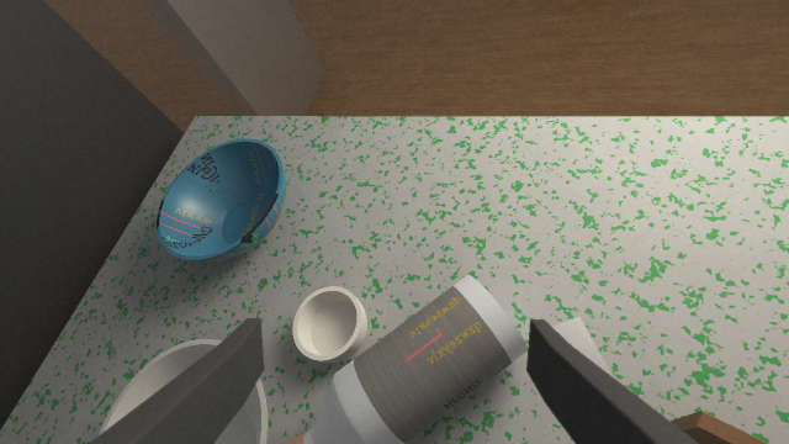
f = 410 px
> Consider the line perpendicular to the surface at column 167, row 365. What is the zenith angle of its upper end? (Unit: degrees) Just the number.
60
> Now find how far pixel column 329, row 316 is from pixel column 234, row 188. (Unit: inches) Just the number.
8
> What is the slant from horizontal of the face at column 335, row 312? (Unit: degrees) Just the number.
0
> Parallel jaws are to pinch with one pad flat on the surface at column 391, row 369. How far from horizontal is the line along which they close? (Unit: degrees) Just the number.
87
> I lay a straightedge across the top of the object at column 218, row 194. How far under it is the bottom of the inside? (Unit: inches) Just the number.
2
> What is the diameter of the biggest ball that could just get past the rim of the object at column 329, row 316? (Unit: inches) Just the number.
2
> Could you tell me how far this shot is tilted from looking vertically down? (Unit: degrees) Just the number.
34
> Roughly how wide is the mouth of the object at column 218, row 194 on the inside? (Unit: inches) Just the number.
6
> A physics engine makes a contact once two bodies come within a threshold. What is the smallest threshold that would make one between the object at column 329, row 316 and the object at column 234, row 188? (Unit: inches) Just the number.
3
